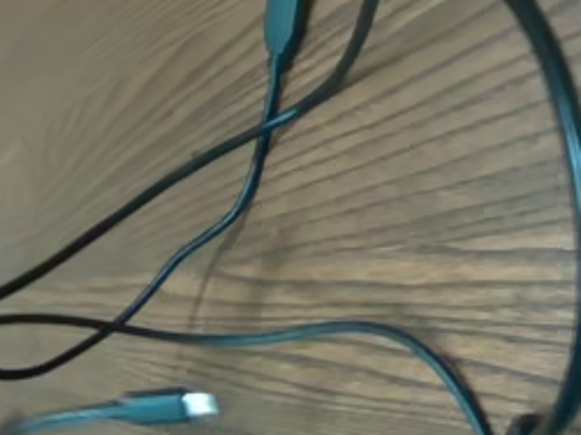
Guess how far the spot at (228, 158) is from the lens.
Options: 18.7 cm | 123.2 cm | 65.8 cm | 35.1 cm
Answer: 35.1 cm
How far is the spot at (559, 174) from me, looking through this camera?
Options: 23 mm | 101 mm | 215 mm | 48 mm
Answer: 215 mm
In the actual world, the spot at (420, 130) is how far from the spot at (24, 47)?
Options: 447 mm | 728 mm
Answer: 447 mm
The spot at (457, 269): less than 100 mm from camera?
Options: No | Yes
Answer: No
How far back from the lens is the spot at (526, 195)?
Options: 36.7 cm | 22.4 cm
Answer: 22.4 cm
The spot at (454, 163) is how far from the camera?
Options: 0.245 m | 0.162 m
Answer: 0.245 m
